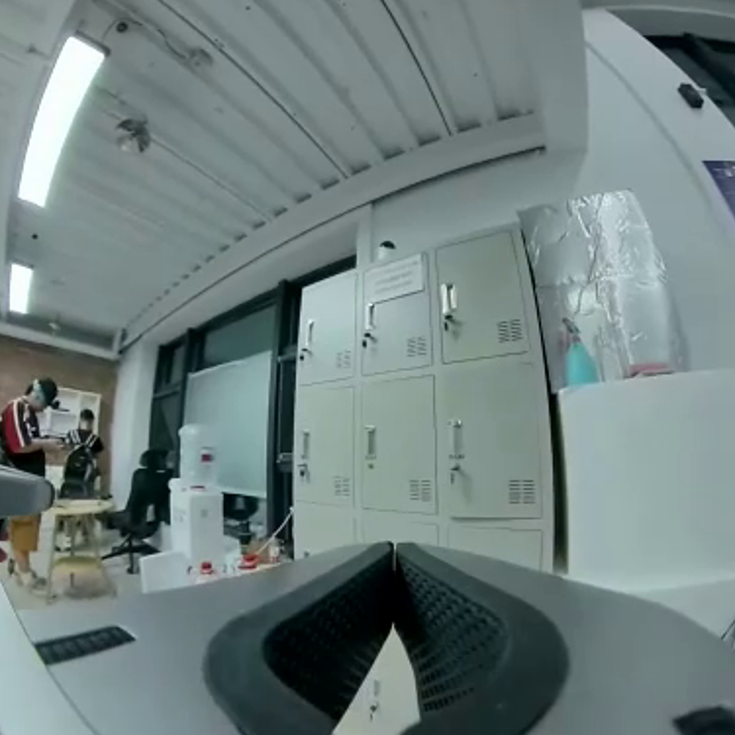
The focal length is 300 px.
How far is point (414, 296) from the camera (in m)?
0.99
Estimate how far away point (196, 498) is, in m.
1.78
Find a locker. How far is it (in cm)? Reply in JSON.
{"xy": [477, 273], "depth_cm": 90.1}
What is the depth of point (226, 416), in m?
2.66
